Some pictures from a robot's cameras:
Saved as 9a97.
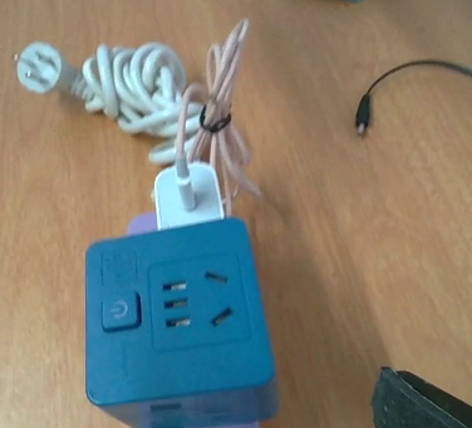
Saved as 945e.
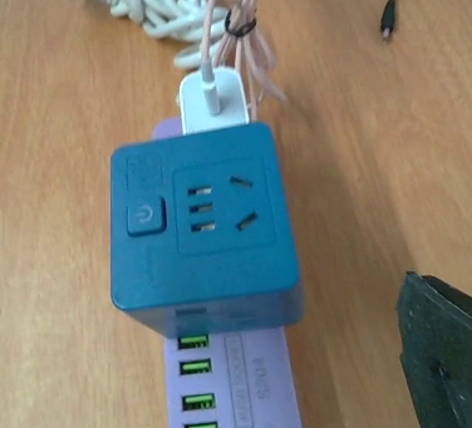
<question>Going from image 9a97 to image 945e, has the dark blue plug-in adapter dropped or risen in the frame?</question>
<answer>risen</answer>
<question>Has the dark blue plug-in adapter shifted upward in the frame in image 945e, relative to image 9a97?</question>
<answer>yes</answer>
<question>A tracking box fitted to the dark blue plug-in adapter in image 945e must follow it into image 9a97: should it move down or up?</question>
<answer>down</answer>
